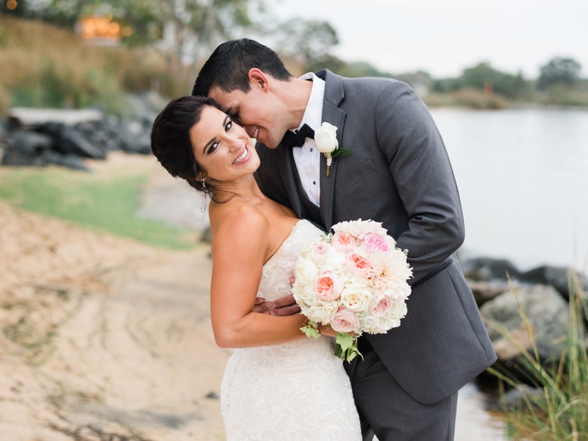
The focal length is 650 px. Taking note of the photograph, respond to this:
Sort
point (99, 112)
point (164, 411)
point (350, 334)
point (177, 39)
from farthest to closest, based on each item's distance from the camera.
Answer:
point (177, 39) → point (99, 112) → point (164, 411) → point (350, 334)

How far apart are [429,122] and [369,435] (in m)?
1.33

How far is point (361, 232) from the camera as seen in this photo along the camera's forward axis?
2102 millimetres

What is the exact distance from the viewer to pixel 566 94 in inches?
1162

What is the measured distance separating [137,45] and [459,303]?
21.0 metres

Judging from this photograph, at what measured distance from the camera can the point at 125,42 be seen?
2155cm

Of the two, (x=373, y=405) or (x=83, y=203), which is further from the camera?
(x=83, y=203)

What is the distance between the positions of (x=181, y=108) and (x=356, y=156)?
632 mm

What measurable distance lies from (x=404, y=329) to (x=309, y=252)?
0.50 metres

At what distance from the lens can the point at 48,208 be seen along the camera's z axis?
932 centimetres

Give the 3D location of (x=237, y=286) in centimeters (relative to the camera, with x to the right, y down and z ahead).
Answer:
(-19, 22, 218)

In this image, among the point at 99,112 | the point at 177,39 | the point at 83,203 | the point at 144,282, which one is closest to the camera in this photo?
the point at 144,282

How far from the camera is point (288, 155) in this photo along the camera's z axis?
2.52m

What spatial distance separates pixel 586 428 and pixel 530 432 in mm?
626

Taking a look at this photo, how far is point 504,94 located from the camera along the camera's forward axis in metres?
33.3

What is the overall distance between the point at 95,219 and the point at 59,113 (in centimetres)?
651

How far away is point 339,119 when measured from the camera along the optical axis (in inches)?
91.8

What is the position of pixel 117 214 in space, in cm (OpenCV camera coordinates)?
(-264, -9, 981)

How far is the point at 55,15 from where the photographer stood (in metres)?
25.2

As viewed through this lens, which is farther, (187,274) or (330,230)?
(187,274)

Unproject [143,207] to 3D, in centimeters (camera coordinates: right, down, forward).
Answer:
(-245, -21, 1067)

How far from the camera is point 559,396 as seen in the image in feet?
12.2

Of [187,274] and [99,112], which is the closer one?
[187,274]
